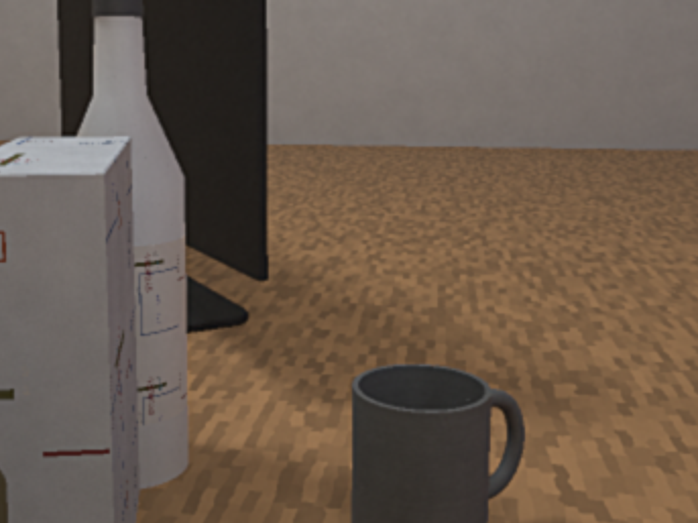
As the crow flies, the box @ (x=51, y=379) to the mug @ (x=426, y=471) is 18.9 cm.
From the monitor @ (x=196, y=11) to the surface at (x=405, y=375) it is 37.9 cm.
The image puts the monitor @ (x=196, y=11) at a depth of 73.7 cm.
The distance between the lens and the box @ (x=51, y=379) is 36.7 cm.
The mug @ (x=426, y=471) has a depth from the camera of 46.0 cm.
Depth-wise, of the surface at (x=696, y=106) and the surface at (x=426, y=379), the nearer is the surface at (x=426, y=379).
Checking the surface at (x=261, y=265) against the surface at (x=218, y=277), the farther from the camera turns out to be the surface at (x=218, y=277).
From the lens, the surface at (x=405, y=375) is about 52.0 cm away.
